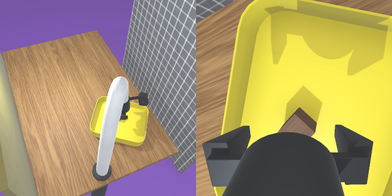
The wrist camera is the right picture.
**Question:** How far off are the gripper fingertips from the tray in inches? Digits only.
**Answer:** 3.9

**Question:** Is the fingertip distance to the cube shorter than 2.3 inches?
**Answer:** yes

